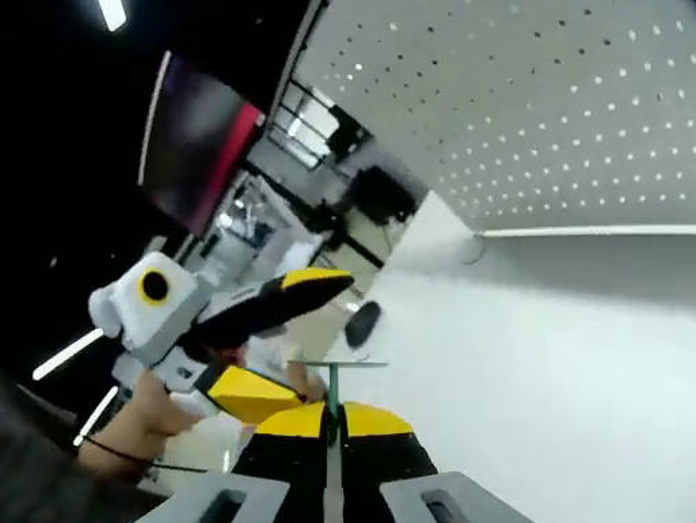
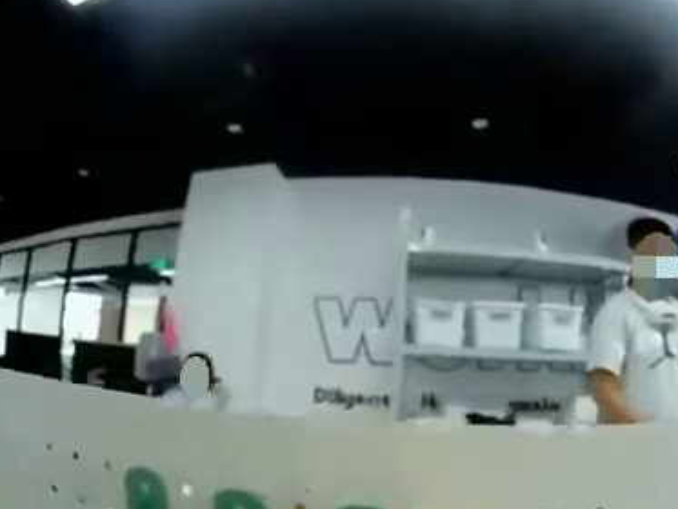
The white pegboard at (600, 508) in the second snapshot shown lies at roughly 10.7 centimetres from the camera.
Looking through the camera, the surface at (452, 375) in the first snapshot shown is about 31.6 centimetres away.
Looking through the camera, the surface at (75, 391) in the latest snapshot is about 15.7 centimetres away.
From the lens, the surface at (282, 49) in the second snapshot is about 198.4 centimetres away.
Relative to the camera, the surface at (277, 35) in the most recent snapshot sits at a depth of 188.2 centimetres.
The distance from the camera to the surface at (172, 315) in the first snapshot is 18.0 centimetres.
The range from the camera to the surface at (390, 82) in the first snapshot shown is 26.6 centimetres.
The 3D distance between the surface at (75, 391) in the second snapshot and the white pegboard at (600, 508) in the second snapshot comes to 25.7 centimetres.
